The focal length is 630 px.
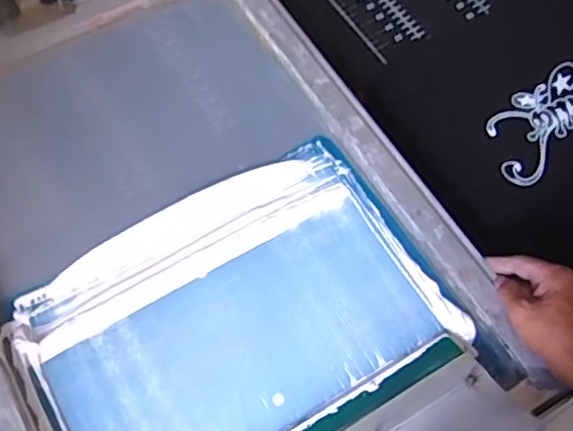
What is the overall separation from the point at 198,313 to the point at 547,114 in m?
0.460

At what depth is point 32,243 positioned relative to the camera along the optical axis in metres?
0.662

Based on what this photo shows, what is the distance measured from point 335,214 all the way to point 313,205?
0.082ft

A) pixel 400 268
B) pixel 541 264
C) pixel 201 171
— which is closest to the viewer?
pixel 541 264

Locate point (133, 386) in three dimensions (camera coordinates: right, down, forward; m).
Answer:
(-0.139, 0.158, 0.581)

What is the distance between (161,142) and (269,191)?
0.443ft

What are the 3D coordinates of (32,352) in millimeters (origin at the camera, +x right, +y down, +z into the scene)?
(-234, 128, 595)

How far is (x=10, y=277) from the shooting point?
0.644 meters

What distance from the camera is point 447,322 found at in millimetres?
596

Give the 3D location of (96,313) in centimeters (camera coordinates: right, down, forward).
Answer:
(-18.1, 9.5, 61.6)

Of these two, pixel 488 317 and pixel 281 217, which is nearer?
pixel 488 317

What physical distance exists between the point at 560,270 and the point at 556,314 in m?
0.039

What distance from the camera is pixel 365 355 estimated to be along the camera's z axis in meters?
0.585

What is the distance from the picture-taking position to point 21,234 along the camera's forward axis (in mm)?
666

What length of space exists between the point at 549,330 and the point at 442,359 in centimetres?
10.1

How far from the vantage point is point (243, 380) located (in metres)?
0.580

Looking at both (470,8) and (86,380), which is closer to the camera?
(86,380)

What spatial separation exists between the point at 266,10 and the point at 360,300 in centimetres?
36.2

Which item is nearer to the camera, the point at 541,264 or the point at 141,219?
the point at 541,264

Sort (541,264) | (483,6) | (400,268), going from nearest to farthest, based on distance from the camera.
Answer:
(541,264)
(400,268)
(483,6)

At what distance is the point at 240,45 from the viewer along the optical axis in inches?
30.50

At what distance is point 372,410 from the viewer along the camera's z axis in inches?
21.57

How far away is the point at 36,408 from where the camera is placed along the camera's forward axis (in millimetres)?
578
